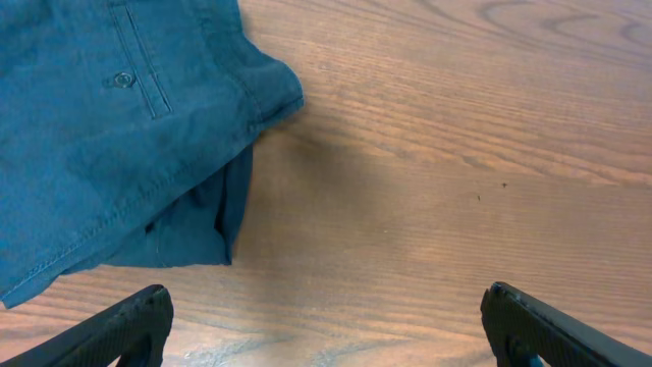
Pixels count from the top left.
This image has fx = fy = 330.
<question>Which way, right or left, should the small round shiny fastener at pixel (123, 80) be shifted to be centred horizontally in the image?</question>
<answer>right</answer>
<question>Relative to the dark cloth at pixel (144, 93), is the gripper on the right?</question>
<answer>yes</answer>
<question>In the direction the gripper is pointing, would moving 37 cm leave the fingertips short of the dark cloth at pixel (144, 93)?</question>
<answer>no</answer>
